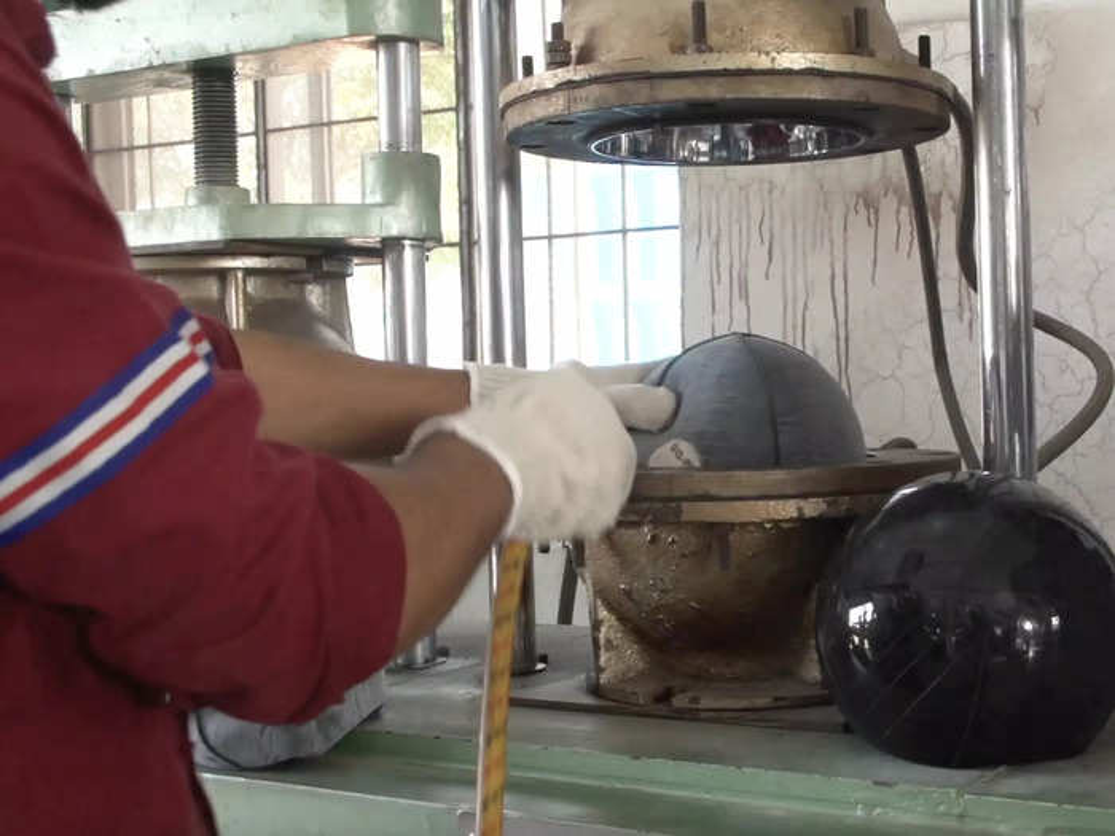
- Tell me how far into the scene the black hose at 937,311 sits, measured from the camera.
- 7.8 feet.
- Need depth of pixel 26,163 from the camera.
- 4.0 feet.
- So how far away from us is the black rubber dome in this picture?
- 6.5 feet.
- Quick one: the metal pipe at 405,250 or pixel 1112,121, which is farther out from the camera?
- Pixel 1112,121.
